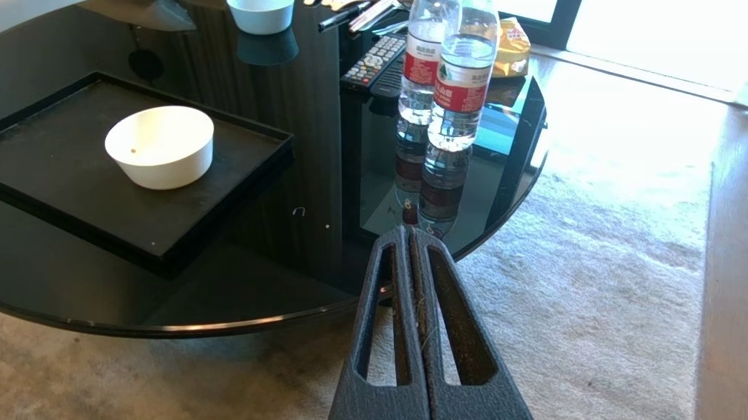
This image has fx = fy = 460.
Operator: Is a gripper opening of 50mm too small to fit around the bowl at (159, 141)? (yes/no)
Robot: yes
Operator: Locate the black tray at (35, 161) first; is the bowl at (159, 141) on its left or right side in the image?
Robot: right
